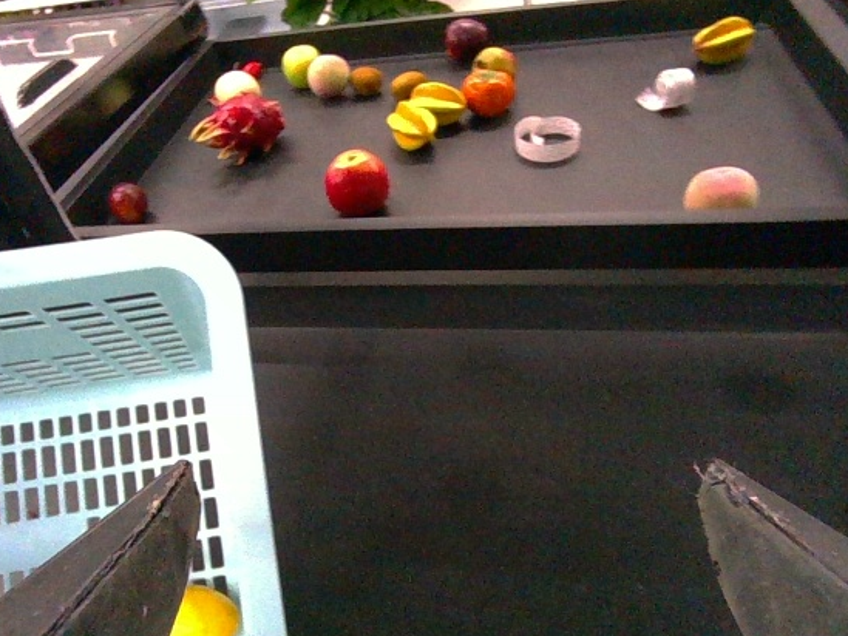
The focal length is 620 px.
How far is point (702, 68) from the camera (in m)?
1.033
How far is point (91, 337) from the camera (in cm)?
35.2
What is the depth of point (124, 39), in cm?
125.4
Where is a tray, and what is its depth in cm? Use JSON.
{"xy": [828, 187], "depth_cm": 77.4}
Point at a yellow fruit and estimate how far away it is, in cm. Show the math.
Position in the image: (722, 43)
Edge pixels: (715, 22), (734, 59)
Size in pixels = sqrt((734 - 715)^2 + (59 - 22)^2) = 42 px
True size: about 6.9 cm
Depth = focal length * true size / size in pixels = 620 * 6.9 / 42 = 101.9 cm
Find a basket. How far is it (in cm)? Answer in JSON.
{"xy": [70, 368], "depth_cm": 40.4}
